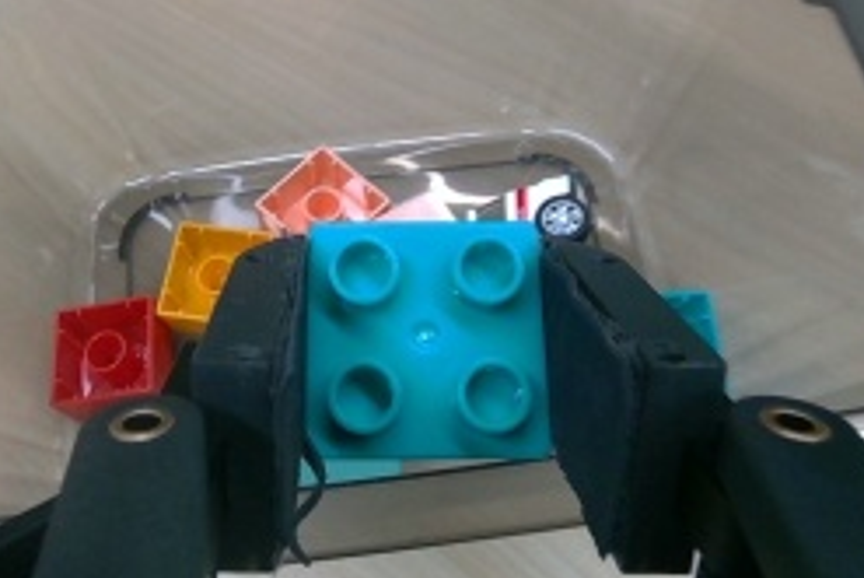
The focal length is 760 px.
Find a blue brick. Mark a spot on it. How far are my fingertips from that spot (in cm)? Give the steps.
Where the fingertips would meet: at (418, 292), depth ≈ 11.2 cm
Blue brick: at (425, 369), depth ≈ 9.6 cm
Ahead = object depth - fingertip depth = 9.6 - 11.2 = -1.6 cm
Right of the fingertips ≈ 0.0 cm
Down from the fingertips ≈ 0.9 cm
Total distance = sqrt(ahead^2 + right^2 + down^2) = sqrt((-1.6)^2 + 0.0^2 + 0.9^2) = 1.8 cm
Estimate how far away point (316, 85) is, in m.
0.299
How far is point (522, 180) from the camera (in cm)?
27.8
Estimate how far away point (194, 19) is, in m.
0.267
